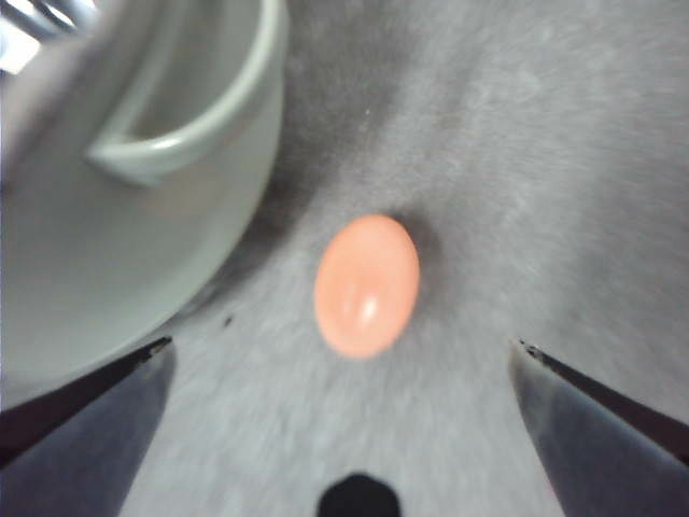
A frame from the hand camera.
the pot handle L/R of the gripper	left
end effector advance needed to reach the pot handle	0.8cm
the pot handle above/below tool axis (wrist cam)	up: 5.0cm
